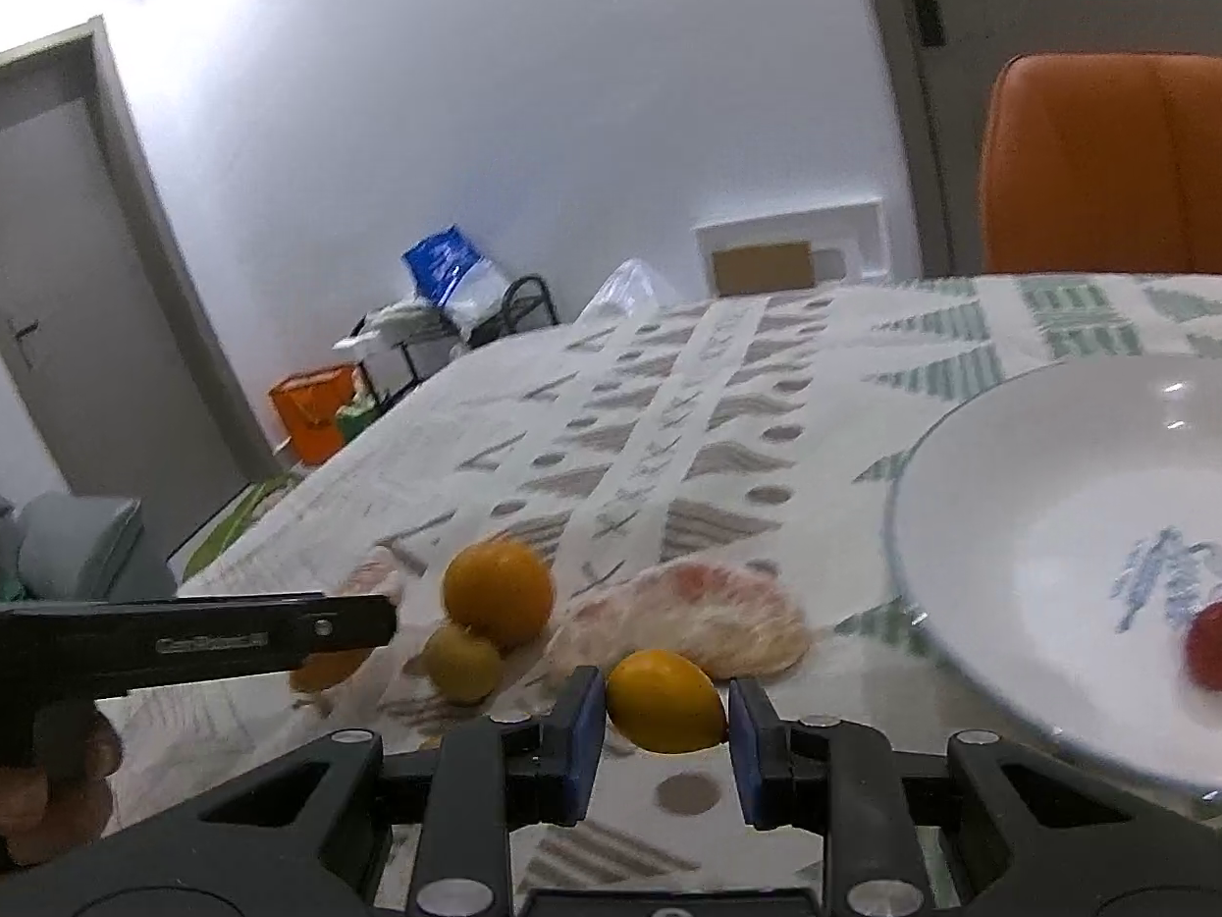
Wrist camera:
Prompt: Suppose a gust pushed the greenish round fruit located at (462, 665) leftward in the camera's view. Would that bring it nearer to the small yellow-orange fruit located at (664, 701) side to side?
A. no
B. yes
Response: A. no

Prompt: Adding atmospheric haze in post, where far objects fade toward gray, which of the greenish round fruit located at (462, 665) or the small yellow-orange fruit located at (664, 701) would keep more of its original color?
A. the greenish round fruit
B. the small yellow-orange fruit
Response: B. the small yellow-orange fruit

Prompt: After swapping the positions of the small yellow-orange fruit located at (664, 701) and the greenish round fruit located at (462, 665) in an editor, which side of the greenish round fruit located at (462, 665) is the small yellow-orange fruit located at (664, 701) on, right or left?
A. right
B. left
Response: B. left

